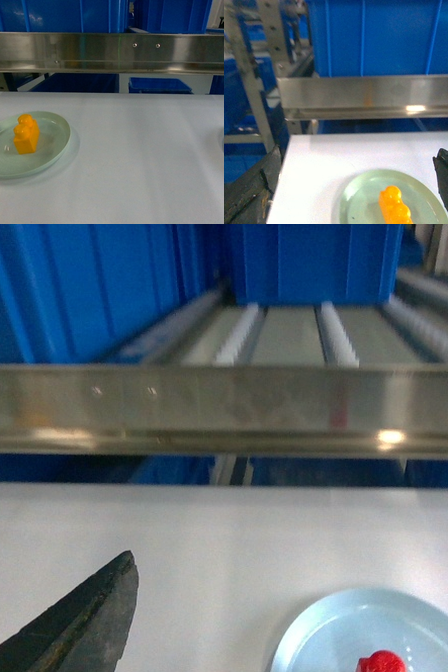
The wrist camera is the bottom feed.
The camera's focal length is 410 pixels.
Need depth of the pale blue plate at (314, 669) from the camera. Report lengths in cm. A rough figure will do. roughly 34 cm
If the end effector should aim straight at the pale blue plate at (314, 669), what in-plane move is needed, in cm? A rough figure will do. right: 3 cm / down: 24 cm
